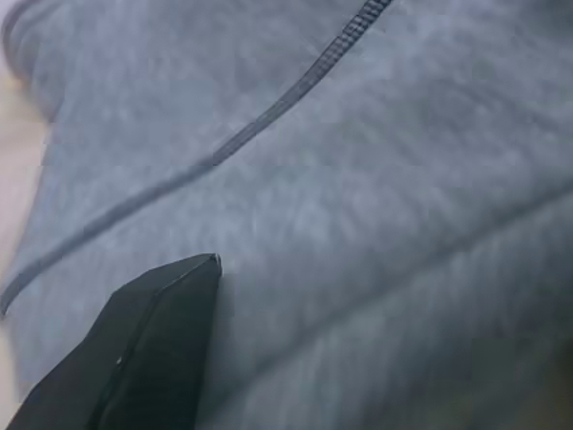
1. Tell me which of the spot at pixel (227, 320) and the spot at pixel (223, 201) sits nearer to the lens.
The spot at pixel (227, 320)
2. Tell me which of the spot at pixel (277, 376) and the spot at pixel (104, 103) sits nearer to the lens.
The spot at pixel (277, 376)
3. Tell me which of the spot at pixel (298, 159) and the spot at pixel (545, 259) sits nearer to the lens.
The spot at pixel (545, 259)
4. The spot at pixel (227, 320) and the spot at pixel (521, 41): distance?
6.9 cm
5. Please estimate how far the spot at pixel (277, 376) lies from the spot at pixel (104, 103).
11.0 cm
6. At what distance from the camera does the spot at pixel (521, 41) appear?
8.7 cm
